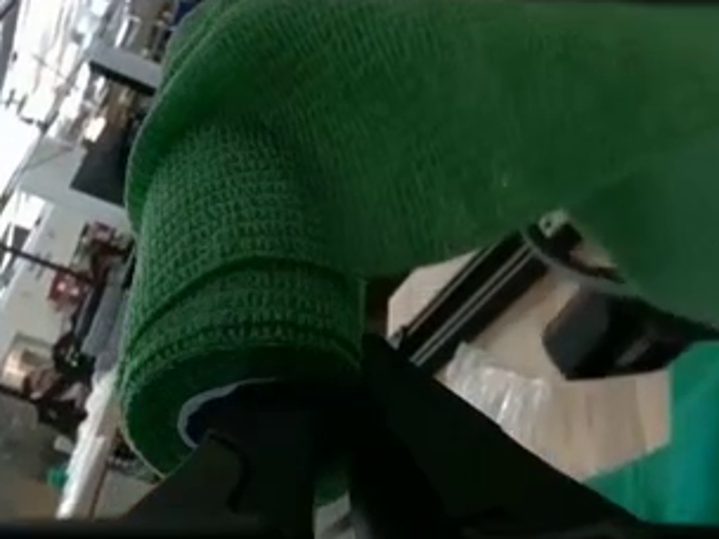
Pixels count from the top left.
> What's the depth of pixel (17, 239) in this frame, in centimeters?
~459.5 centimeters
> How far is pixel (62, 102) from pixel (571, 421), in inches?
~192.9 inches
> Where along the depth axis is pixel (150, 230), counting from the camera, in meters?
~0.104 meters
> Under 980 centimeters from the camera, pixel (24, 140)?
Yes
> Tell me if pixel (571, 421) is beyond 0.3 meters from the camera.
Yes
